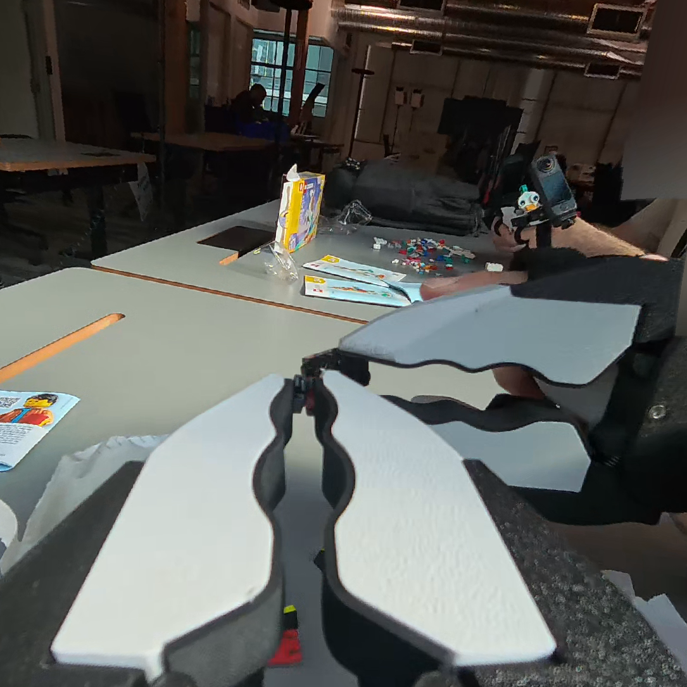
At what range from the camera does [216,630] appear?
0.060m

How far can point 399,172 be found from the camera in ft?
5.289

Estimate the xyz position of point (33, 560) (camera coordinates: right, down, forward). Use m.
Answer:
(-0.046, 0.033, 0.069)

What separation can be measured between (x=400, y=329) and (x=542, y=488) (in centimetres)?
7.7

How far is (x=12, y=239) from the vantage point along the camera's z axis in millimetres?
3145

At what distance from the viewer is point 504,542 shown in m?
0.077

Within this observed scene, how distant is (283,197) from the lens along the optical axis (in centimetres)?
101.6

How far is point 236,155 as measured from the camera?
5.077m

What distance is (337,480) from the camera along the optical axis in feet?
0.327

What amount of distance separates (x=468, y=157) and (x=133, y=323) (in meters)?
4.470

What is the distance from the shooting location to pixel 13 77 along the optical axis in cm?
492.7

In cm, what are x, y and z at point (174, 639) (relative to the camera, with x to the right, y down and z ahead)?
(-2.1, 3.8, 5.9)

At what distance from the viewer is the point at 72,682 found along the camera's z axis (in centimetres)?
5.3

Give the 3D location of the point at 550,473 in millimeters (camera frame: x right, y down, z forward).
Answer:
(72, 47, 178)
